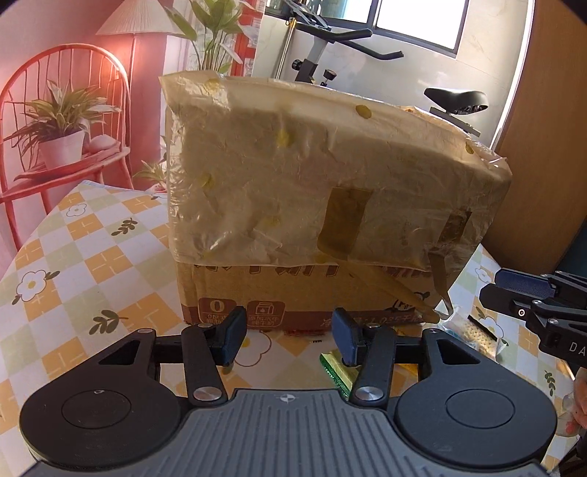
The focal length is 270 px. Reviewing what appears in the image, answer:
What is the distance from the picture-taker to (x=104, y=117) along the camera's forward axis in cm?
56.3

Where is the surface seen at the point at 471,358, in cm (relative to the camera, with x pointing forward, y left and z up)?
(7.0, -6.0, -3.6)

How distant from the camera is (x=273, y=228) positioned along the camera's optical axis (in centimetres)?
18.9

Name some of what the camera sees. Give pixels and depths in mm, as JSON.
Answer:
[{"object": "green snack packet", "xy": [336, 371], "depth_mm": 241}, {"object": "thin yellowish plastic bag", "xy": [312, 173], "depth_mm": 166}, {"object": "cardboard box", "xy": [305, 294], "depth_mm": 242}, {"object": "checked tablecloth", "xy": [92, 264], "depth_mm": 293}]

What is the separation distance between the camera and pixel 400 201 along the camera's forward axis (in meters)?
0.187

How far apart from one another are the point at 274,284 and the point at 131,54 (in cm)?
73.9

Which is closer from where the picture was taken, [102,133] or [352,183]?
[352,183]

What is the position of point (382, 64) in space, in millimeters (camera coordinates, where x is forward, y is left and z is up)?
(1026, -448, 867)

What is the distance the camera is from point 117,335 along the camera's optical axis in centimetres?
23.3

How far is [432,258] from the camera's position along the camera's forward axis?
0.751 feet

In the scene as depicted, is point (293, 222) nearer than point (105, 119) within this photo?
Yes

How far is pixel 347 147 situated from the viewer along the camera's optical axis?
0.510ft

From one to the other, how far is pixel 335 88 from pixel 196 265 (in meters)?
1.374

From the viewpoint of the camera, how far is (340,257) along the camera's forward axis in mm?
212

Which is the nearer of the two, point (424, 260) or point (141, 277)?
point (424, 260)

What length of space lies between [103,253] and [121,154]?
0.523m

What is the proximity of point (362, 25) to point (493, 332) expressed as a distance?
1.496 m

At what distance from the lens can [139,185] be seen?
0.784 m
